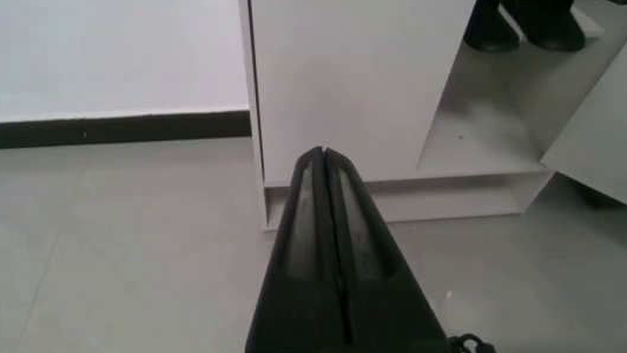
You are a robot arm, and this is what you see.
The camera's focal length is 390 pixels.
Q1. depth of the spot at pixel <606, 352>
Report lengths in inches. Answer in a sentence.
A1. The z-distance from the camera to the spot at pixel <606, 352> is 21.5 in.

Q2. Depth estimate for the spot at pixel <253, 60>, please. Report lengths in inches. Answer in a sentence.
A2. The depth of the spot at pixel <253, 60> is 15.2 in.

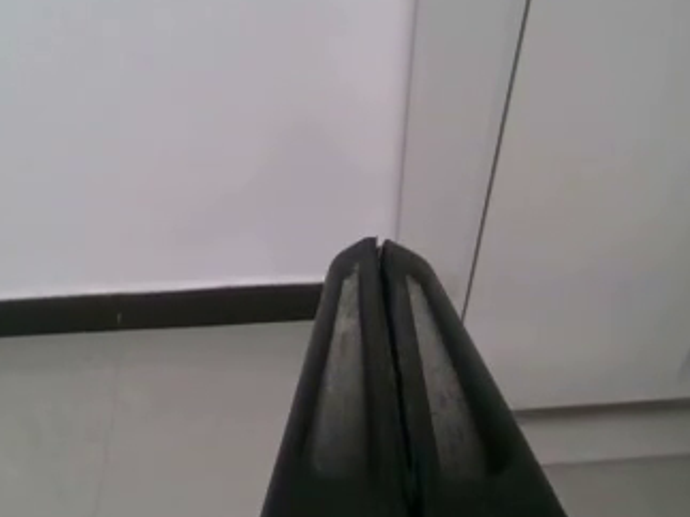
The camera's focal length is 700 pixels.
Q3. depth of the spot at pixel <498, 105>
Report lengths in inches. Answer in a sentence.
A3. The z-distance from the camera to the spot at pixel <498, 105> is 16.8 in.

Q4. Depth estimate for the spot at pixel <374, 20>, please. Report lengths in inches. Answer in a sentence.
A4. The depth of the spot at pixel <374, 20> is 25.3 in.

